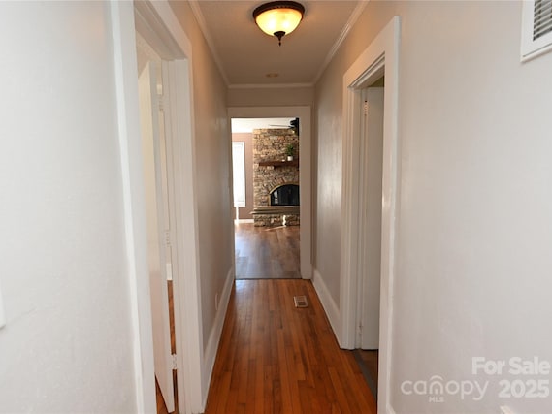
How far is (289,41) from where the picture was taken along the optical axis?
2.58 metres

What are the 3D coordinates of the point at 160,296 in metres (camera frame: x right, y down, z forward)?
(-0.64, 0.49, 1.78)

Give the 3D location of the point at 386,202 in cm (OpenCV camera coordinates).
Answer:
(53, -2, 161)

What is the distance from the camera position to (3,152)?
0.48 meters

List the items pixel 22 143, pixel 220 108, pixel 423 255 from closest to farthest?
pixel 22 143, pixel 423 255, pixel 220 108

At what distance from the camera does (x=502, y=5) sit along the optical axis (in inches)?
33.1

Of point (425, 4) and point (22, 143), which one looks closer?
point (22, 143)

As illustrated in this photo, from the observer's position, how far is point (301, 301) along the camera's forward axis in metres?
3.55

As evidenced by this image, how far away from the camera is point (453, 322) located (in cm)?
111

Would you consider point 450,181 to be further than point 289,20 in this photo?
No

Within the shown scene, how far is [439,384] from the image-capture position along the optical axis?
1203mm

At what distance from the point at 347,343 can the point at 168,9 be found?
251 centimetres

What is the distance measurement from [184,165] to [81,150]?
105 cm

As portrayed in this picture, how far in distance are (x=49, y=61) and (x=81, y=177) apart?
0.77ft

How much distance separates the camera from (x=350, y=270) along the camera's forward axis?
98.4 inches

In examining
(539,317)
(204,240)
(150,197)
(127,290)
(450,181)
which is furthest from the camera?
(204,240)

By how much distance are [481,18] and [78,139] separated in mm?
1080

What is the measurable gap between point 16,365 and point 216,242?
237cm

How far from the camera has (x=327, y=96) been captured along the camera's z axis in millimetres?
3223

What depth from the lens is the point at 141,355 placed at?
3.26 feet

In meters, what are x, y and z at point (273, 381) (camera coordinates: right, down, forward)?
(-0.02, 1.19, 2.22)

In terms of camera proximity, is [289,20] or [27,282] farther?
[289,20]

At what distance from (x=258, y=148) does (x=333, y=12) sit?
6.75 meters
